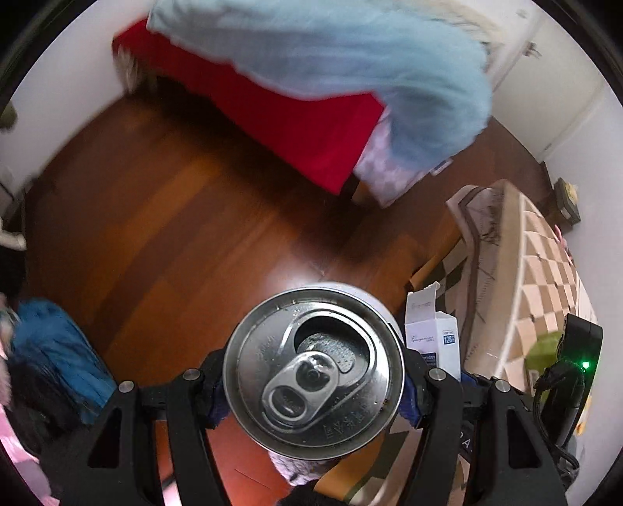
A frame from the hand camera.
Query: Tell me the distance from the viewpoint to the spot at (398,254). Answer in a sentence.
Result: The estimated depth of the spot at (398,254) from the camera is 728 mm.
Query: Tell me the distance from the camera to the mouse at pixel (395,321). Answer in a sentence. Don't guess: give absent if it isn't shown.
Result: absent
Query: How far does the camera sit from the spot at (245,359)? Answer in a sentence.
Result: Seen from the camera, the spot at (245,359) lies at a depth of 70 mm.
